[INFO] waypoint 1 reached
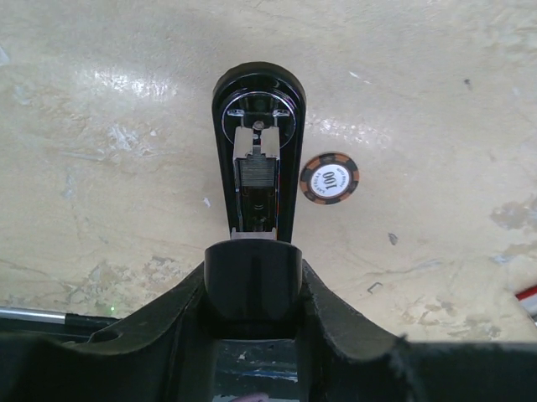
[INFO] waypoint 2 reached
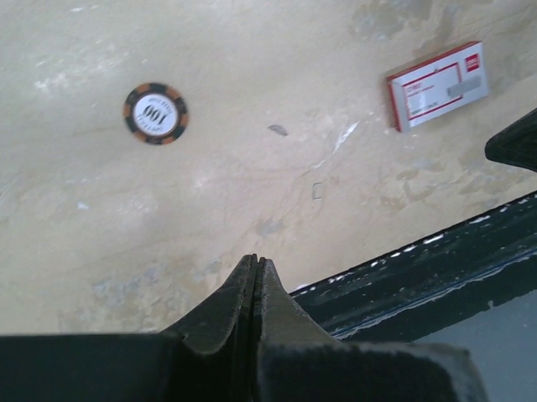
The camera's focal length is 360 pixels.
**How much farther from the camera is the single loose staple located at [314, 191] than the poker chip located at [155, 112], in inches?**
1.8 inches

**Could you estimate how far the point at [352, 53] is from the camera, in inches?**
9.5 inches

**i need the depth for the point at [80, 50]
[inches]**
8.5 inches

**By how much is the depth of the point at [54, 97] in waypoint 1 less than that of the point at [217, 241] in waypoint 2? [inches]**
3.3 inches

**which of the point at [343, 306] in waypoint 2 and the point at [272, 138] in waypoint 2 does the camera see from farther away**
the point at [343, 306] in waypoint 2

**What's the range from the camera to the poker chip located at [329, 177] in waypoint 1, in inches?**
9.5 inches

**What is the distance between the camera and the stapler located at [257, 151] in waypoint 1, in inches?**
5.1 inches

